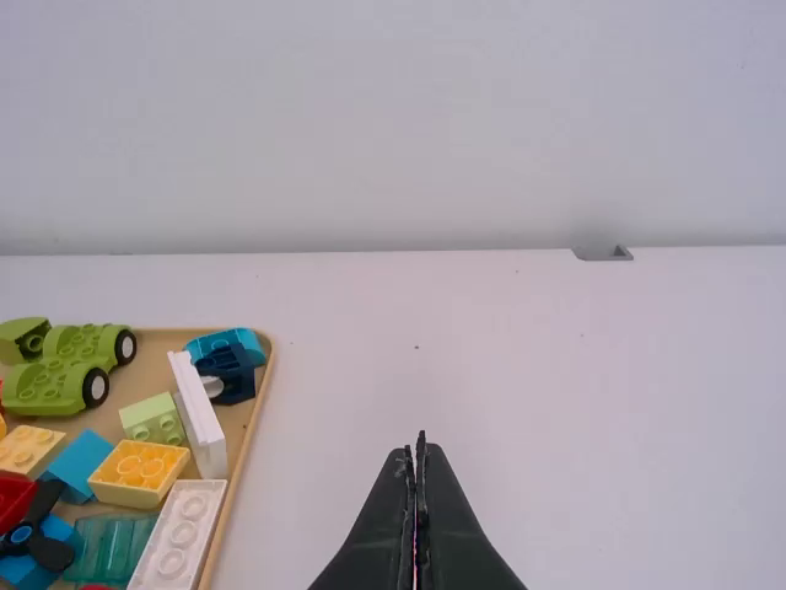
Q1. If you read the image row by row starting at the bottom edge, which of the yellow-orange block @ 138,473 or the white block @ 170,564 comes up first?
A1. The white block

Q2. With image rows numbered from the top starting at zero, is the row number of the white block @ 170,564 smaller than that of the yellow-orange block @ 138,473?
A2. No

